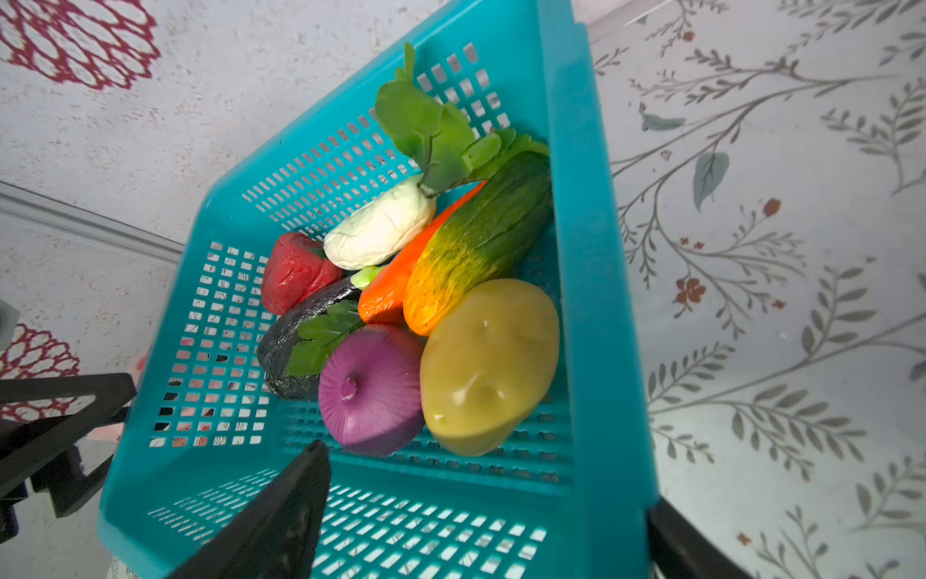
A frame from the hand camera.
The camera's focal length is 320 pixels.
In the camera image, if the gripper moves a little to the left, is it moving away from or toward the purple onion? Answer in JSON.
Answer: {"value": "toward"}
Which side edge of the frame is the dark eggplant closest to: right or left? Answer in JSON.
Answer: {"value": "left"}
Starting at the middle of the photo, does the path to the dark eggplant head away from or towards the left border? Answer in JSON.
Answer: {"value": "towards"}
